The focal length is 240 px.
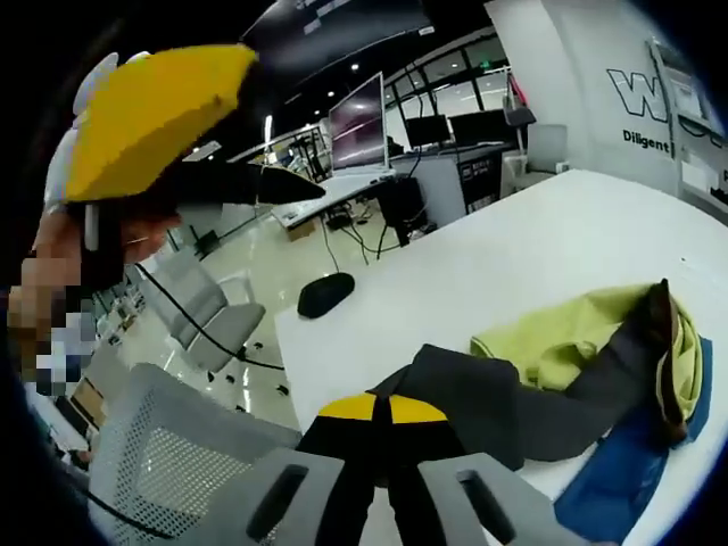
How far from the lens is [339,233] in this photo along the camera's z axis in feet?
10.872

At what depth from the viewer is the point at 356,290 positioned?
0.377 metres

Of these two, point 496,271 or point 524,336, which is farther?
point 496,271

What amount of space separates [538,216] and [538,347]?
13.95 inches

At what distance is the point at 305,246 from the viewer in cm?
332.9

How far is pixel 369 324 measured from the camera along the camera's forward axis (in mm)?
300

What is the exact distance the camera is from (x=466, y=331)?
0.240 m

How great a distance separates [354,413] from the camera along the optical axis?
0.086 meters

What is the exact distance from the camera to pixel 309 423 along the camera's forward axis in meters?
0.199

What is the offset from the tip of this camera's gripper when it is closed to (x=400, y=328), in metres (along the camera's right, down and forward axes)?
(0.016, -0.004, 0.150)

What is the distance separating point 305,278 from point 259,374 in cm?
124.2

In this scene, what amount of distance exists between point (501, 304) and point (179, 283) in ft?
5.218

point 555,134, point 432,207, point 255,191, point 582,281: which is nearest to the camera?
point 255,191

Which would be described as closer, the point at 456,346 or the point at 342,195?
the point at 456,346

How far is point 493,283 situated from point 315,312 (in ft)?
0.832

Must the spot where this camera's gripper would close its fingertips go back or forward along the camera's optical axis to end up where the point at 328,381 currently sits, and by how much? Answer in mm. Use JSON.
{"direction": "forward", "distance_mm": 113}

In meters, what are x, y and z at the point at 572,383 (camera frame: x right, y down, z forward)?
(0.150, 0.077, 0.126)

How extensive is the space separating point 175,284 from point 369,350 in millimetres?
1455

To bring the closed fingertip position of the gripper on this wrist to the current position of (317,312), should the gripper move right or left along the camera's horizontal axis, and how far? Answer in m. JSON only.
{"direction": "left", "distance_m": 0.100}

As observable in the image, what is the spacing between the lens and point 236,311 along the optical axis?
1.223m

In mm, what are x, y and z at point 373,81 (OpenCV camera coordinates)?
(-9, -452, 392)

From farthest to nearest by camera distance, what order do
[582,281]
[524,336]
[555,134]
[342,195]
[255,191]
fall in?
[555,134]
[342,195]
[582,281]
[524,336]
[255,191]

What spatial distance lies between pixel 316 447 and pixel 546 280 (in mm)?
314

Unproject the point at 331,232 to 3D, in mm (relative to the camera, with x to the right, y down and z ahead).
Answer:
(-682, -766, 3463)

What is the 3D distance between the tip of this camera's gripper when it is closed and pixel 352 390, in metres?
0.114

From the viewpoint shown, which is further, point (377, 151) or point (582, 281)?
point (377, 151)

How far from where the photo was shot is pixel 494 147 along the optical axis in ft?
5.806
